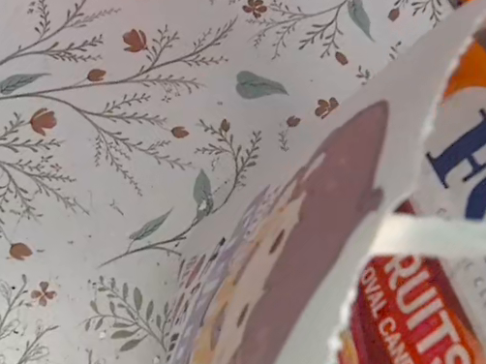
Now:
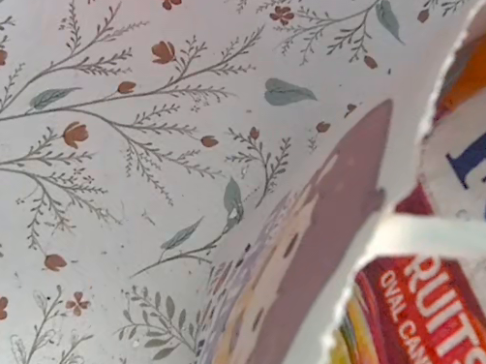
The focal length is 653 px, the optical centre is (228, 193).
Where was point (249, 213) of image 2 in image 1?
[219, 206]
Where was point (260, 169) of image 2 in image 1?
[231, 162]
